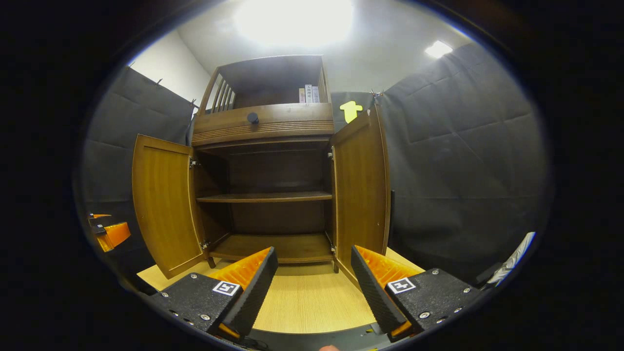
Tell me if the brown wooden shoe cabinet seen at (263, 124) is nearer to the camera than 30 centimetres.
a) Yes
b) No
b
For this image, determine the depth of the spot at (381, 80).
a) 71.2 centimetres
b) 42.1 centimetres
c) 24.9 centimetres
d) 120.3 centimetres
d
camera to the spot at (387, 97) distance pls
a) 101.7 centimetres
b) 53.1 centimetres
a
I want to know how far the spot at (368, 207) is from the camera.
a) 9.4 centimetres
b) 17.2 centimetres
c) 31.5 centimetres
c
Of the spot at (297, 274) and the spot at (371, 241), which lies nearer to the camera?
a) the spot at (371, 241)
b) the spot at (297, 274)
a
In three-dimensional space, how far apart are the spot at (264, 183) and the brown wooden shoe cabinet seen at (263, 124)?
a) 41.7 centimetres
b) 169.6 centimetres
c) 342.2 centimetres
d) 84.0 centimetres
a
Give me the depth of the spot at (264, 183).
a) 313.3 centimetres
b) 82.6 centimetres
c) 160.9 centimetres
b
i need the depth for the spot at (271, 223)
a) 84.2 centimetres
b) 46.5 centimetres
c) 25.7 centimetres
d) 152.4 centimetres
a
